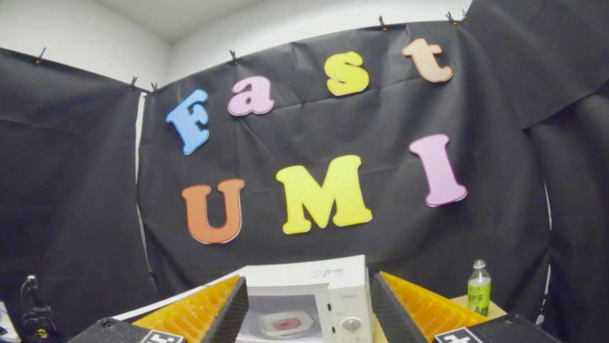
Can you tell how far the control panel at x=352, y=325 is from the camera in millimetres? Reply in plain English. Its depth is about 456 mm.
Say whether the pale plate carrying reddish food at x=287, y=323 is located less than 230 mm from the camera that shot this. nope
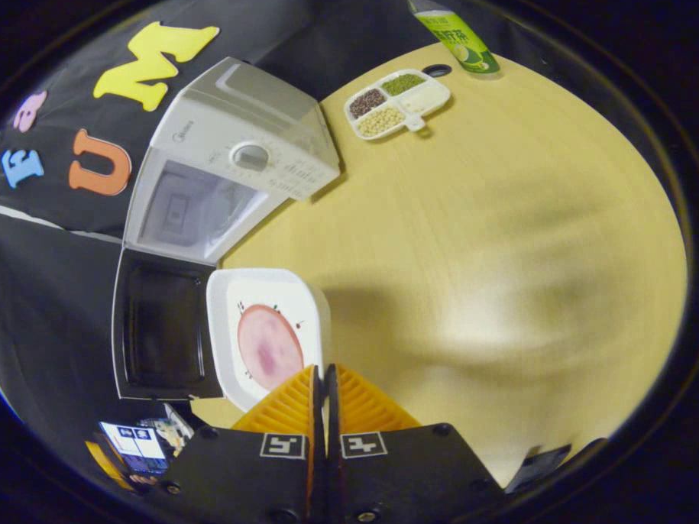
Can you tell how far point x=276, y=429 is from the camera in millimetres? Reply in plain English. Its depth is about 72 mm.
Say whether the wooden table at x=512, y=242 is located less than 90 mm from the camera that shot this. nope
